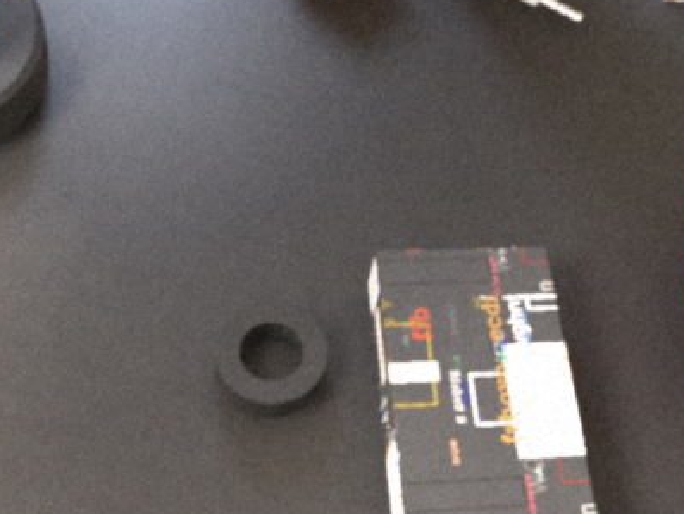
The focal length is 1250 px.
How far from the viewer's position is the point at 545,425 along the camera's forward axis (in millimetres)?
602

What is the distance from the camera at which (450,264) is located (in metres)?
0.641

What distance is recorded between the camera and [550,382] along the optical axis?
613 mm

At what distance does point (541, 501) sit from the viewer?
0.582 meters

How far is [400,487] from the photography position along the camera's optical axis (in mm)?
585

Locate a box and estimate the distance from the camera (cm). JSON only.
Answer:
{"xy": [481, 428], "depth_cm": 59.8}

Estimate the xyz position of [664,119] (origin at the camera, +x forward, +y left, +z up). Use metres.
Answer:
(0.749, -0.196, 0.083)

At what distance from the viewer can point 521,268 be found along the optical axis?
644mm

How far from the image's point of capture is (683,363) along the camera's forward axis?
0.667m

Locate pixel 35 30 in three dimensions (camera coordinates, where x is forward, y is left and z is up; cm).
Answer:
(69.3, 16.9, 12.5)

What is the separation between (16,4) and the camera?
70.1cm
